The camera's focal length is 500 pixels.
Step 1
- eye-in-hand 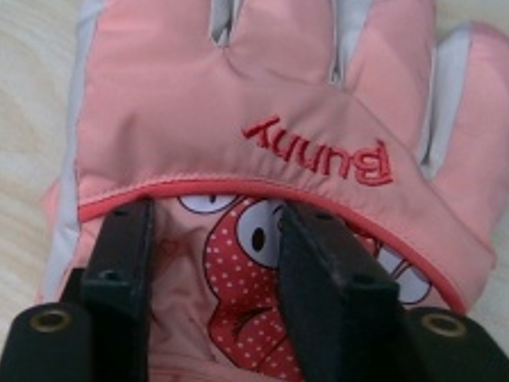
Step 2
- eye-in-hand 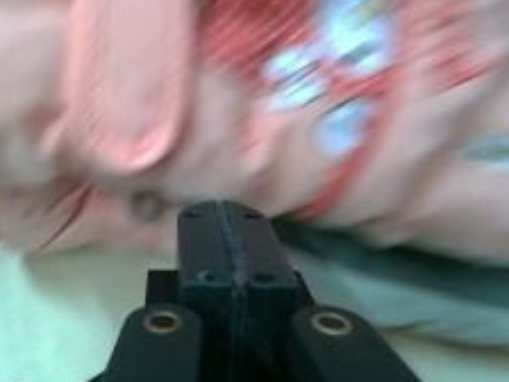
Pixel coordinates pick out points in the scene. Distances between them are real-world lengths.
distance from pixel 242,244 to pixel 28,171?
7.6 centimetres
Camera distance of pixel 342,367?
6.3 centimetres
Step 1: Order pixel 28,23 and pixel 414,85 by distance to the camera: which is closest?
pixel 414,85
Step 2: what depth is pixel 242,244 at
8.8 centimetres
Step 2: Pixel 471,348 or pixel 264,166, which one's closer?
pixel 264,166
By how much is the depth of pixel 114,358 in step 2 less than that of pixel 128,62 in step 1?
4.1 centimetres
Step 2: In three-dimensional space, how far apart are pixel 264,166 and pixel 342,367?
7.1 centimetres
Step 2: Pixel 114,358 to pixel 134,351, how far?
0.3 centimetres
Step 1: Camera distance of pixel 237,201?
10.0 centimetres
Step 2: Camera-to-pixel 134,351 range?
6.2 centimetres
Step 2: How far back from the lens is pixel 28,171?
13.1 centimetres
